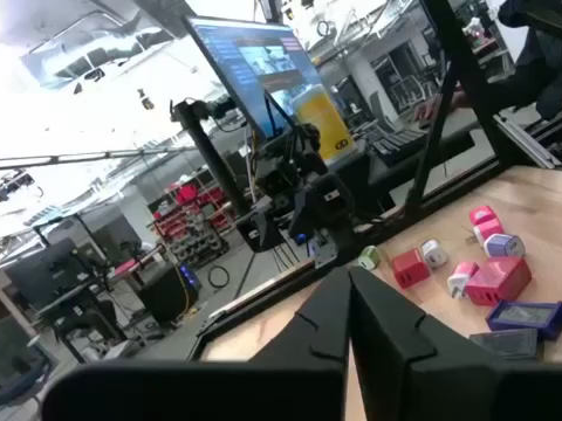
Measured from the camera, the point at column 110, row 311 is 4.79 m away.
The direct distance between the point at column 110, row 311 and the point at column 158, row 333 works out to 0.65 m.
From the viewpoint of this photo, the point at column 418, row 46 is 4.68 m away.
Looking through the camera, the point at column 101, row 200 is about 5.29 m away.
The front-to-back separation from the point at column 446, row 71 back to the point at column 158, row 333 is 4.02 m.
